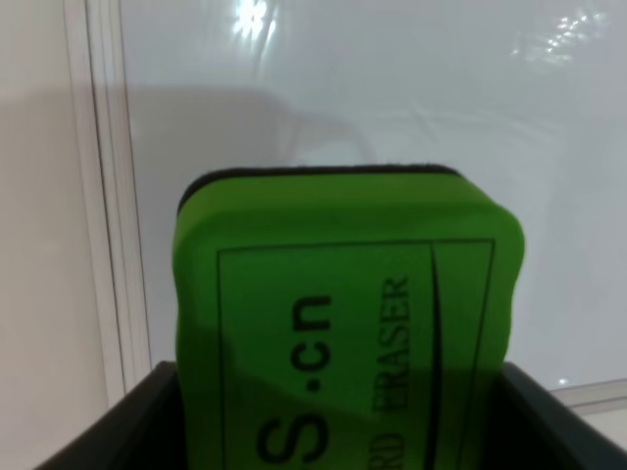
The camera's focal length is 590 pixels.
how much deeper in the frame is point column 608, row 331 than point column 240, row 260
Round it.

By about 0.19 metres.

Estimate the camera's range to point column 9, row 290. Round it.

It's roughly 0.21 metres from the lens.

Depth check: is point column 338, row 293 in front of point column 395, row 137 from the camera's point of view? True or false?

true

